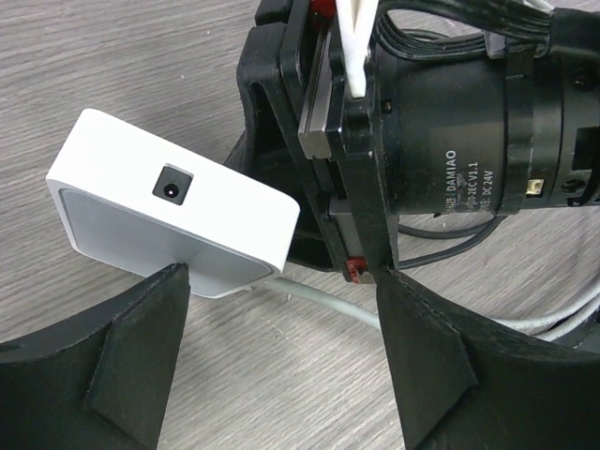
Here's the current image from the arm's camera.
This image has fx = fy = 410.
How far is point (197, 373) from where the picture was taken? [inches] 7.9in
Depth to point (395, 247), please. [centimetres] 14.5cm
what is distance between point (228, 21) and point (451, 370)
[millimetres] 226mm
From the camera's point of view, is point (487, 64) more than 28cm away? No
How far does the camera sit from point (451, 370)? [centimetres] 8.4cm
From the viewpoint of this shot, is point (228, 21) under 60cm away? Yes
